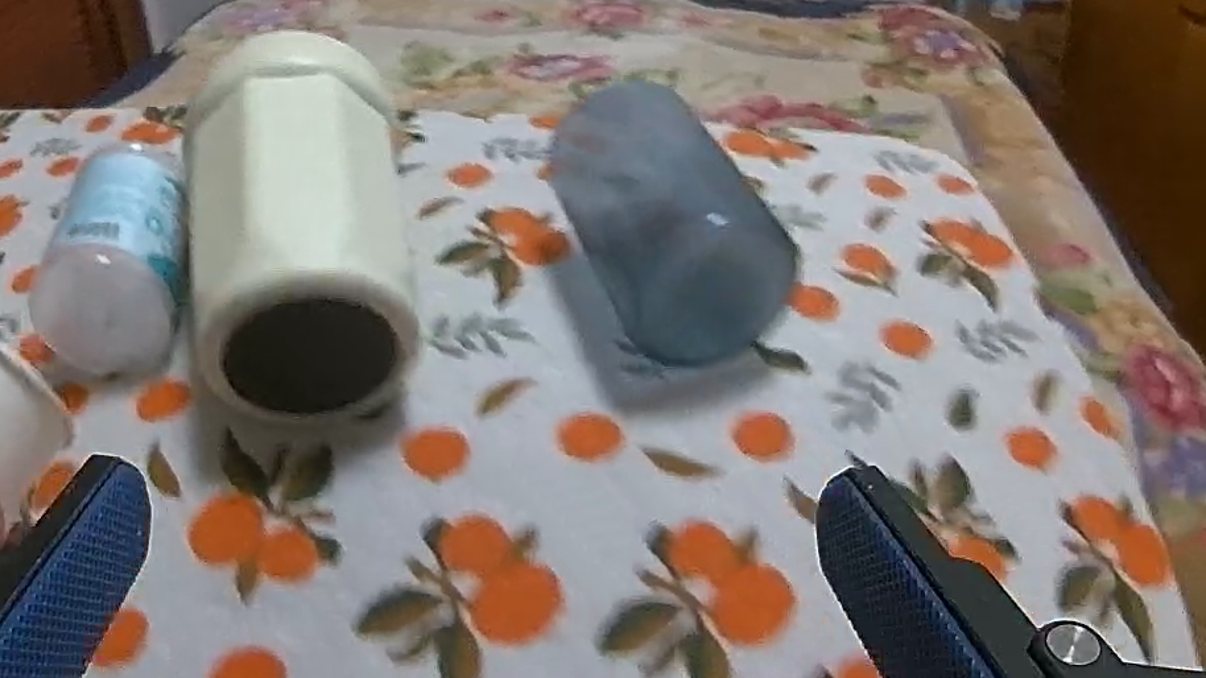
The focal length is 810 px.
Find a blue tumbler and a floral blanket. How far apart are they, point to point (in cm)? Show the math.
Blue tumbler: pixel (692, 259), depth ~ 24.6 cm
Floral blanket: pixel (919, 74), depth ~ 109.1 cm
Difference across the image ~ 64.6 cm
Depth difference = 109.1 - 24.6 = 84.5 cm
Distance = sqrt(difference across the image**2 + depth difference**2) = sqrt(64.6**2 + 84.5**2) = 106.4 cm
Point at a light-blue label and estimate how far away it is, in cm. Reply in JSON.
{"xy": [127, 199], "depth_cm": 28.6}
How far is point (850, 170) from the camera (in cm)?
38.3
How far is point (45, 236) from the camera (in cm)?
36.1
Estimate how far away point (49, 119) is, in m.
0.47
